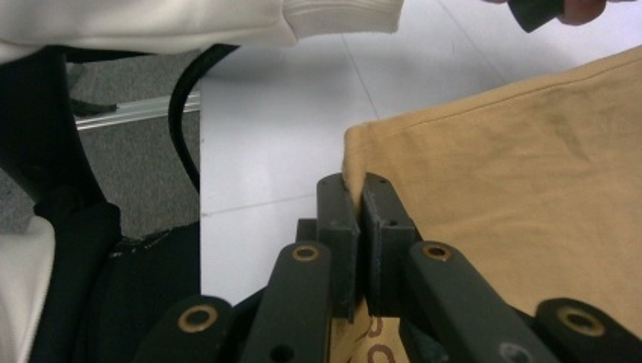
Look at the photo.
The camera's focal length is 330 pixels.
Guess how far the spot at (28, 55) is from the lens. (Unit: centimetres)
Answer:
The depth is 21.0 cm.
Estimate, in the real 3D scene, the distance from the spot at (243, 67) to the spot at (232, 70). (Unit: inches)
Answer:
Looks like 0.3 in.
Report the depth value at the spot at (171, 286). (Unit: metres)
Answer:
I'd say 0.225 m.
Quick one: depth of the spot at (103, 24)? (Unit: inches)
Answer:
7.2 in from the camera.
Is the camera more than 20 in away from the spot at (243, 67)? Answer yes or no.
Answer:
No.
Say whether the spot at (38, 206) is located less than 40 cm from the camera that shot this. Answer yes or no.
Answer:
Yes.
